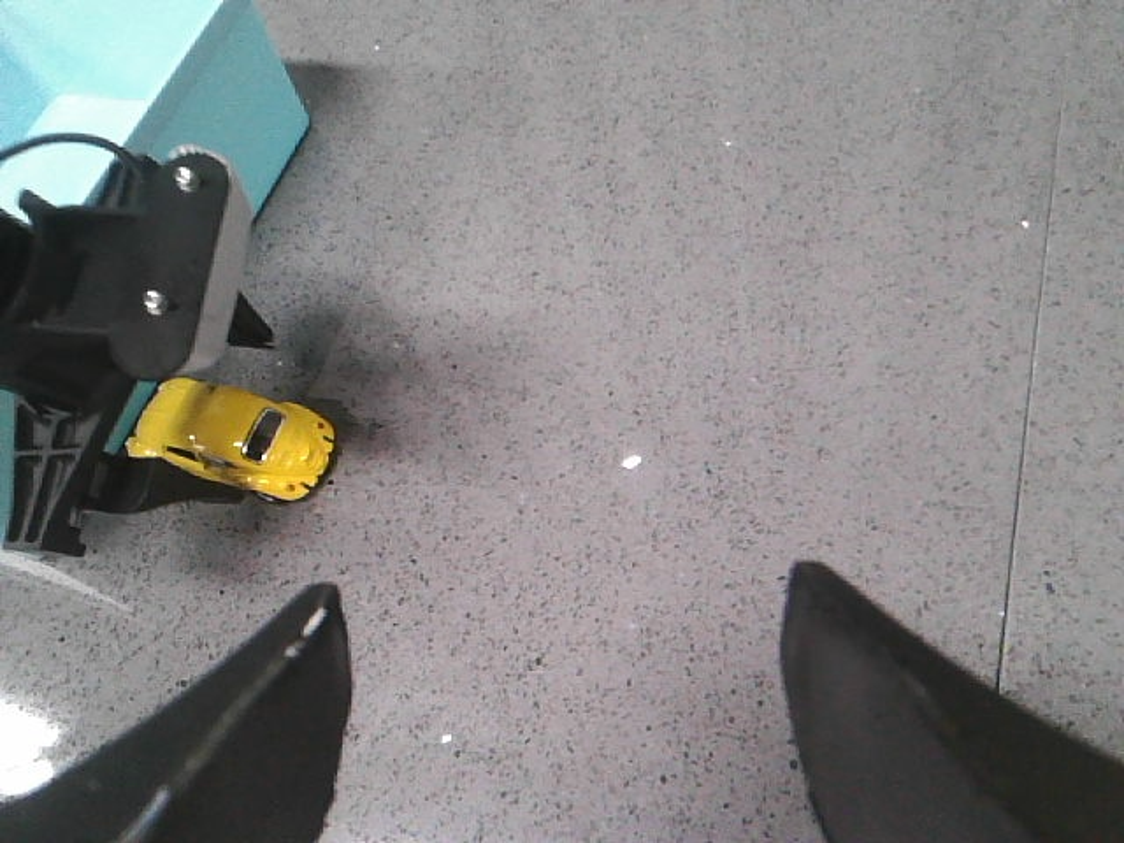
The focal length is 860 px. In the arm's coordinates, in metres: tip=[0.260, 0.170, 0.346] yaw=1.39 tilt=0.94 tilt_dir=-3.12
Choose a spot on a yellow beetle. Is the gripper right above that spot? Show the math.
Yellow beetle: at (236, 438)
Going straight down, the gripper lands at: (757, 823)
Error right in the picture ~ -0.207 m
Error up in the picture ~ 0.160 m
Picture right, in the arm's axes = (cos(yaw), sin(yaw)) = (cos(1.39), sin(1.39)) = (0.180, 0.984)
Picture up, in the arm's axes = (-sin(yaw), cos(yaw)) = (-0.984, 0.180)
Move = error right * picture right + error up * picture up = -0.207 * (0.180, 0.984) + 0.160 * (-0.984, 0.180) = (-0.195, -0.175) m
Goal = tip + move = (0.260, 0.170) + (-0.195, -0.175) = (0.065, -0.005) m
Distance to move = sqrt((-0.195)**2 + (-0.175)**2) = 0.262 m
Lined up (within 0.02 m)? 0.262 >= 0.02, so no
